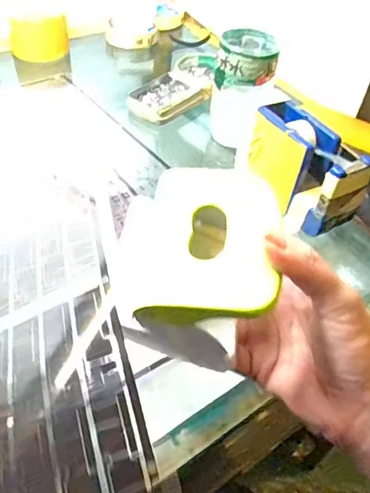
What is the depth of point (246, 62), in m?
0.480
